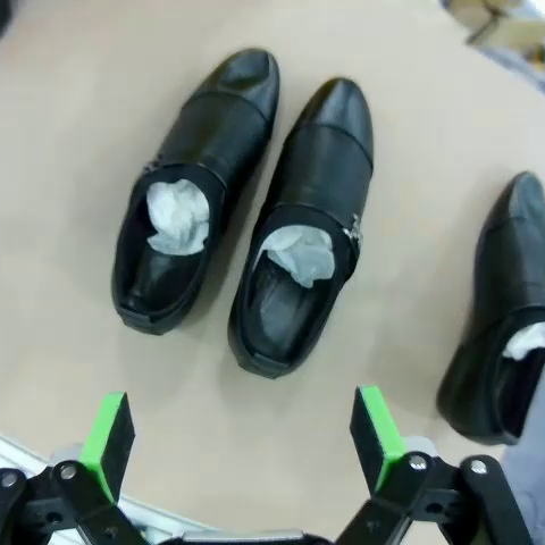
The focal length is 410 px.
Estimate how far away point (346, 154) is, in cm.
32.1
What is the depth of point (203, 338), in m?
0.375
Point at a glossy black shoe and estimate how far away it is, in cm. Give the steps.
Pixel: (215, 144)
Edge pixels: (147, 165), (234, 205)
Apparent size = √((234 - 147)² + (205 - 165)²) = 96 px
Real size ≈ 7.2 cm
Distance = focal length × real size / apparent size = 410 × 7.2 / 96 = 30.8 cm
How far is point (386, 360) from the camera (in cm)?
37.2
